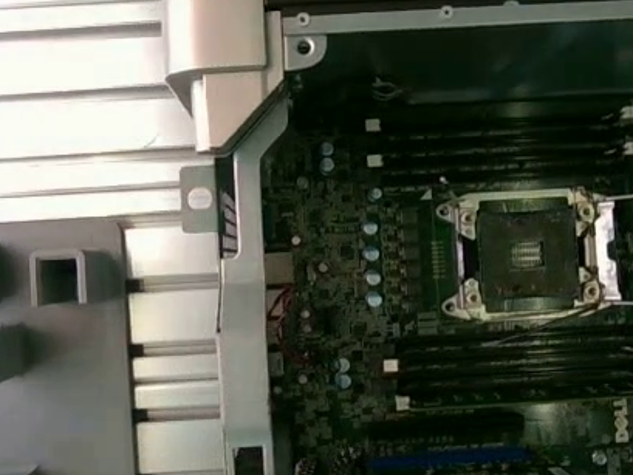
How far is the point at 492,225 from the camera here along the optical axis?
36.2 cm

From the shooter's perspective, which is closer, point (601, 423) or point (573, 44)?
point (573, 44)

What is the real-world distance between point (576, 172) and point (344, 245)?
0.469ft

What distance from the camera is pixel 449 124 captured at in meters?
0.363

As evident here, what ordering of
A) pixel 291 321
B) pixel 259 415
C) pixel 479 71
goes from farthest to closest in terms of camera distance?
pixel 291 321 → pixel 479 71 → pixel 259 415

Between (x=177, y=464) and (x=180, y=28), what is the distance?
0.267 m

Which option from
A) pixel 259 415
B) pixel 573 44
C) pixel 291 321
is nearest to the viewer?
pixel 259 415

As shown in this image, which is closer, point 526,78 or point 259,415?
point 259,415

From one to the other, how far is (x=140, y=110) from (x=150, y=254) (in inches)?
3.52

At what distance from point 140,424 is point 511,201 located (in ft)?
0.852

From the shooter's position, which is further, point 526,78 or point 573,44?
point 526,78

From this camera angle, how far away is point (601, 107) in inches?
14.44

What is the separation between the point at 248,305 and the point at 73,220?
20.3 cm

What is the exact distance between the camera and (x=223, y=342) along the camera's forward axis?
20.5 cm

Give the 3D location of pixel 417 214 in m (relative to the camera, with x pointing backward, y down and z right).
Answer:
(-0.361, -0.014, 0.058)

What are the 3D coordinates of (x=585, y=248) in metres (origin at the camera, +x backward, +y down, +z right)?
(-0.361, 0.006, 0.156)

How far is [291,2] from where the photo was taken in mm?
211

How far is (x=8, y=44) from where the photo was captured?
0.374m

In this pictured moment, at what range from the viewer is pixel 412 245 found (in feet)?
1.164

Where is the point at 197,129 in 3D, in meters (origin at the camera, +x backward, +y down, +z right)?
(-0.218, -0.039, -0.043)

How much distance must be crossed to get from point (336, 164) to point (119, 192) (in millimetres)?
134

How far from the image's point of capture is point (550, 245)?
363mm

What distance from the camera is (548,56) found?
275 millimetres
